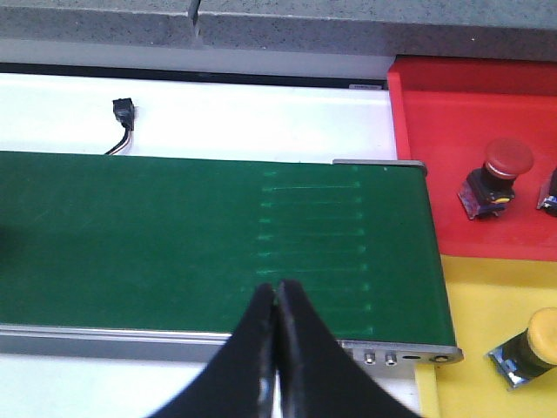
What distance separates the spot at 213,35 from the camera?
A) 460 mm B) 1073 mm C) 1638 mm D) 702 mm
A) 460 mm
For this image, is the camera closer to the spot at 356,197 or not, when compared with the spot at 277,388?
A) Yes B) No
B) No
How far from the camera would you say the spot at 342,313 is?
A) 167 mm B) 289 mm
B) 289 mm
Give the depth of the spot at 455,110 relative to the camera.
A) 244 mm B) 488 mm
B) 488 mm
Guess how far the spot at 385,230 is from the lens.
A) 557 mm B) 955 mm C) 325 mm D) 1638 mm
C) 325 mm
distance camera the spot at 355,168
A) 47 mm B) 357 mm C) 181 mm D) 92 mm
B) 357 mm
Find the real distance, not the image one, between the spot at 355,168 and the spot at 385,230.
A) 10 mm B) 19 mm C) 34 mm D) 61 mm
D) 61 mm
